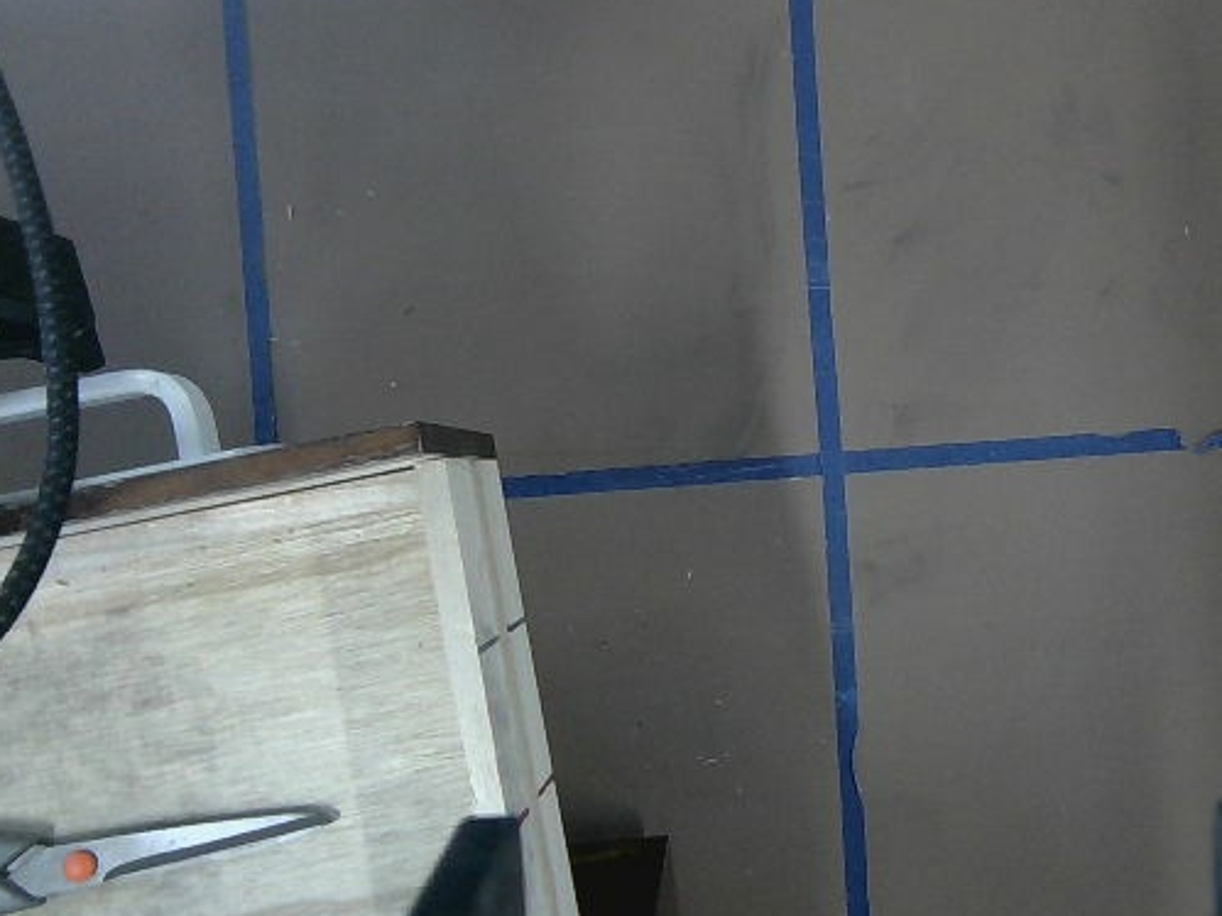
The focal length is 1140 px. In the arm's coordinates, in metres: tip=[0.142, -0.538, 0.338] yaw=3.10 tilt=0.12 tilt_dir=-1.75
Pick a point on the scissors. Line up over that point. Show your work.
Scissors: pixel (28, 868)
Where the gripper would land: (801, 564)
Gap right in the image: about -0.255 m
Gap up in the image: about -0.079 m
Image right, in the arm's axes = (cos(yaw), sin(yaw)) = (cos(3.10), sin(3.10)) = (-0.999, 0.042)
Image up, in the arm's axes = (-sin(yaw), cos(yaw)) = (-0.042, -0.999)
Move = gap right * image right + gap up * image up = -0.255 * (-0.999, 0.042) + (-0.079) * (-0.042, -0.999) = (0.258, 0.068) m
New position = tip + move = (0.142, -0.538) + (0.258, 0.068) = (0.400, -0.470) m
Length of the move = sqrt(0.258^2 + 0.068^2) = 0.267 m
Already lined up (within 0.02 m)? 0.267 >= 0.02, so no
